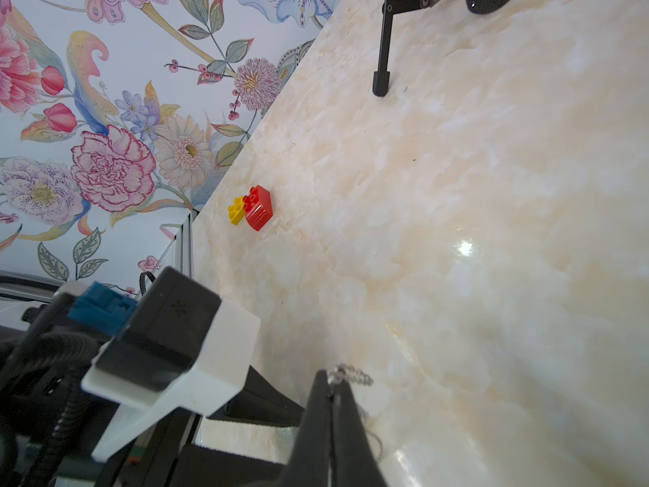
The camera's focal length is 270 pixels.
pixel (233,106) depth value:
20.9 in
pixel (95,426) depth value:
5.4 in
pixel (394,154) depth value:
9.2 in
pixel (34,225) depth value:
20.3 in
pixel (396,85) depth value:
10.4 in
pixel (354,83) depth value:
12.7 in
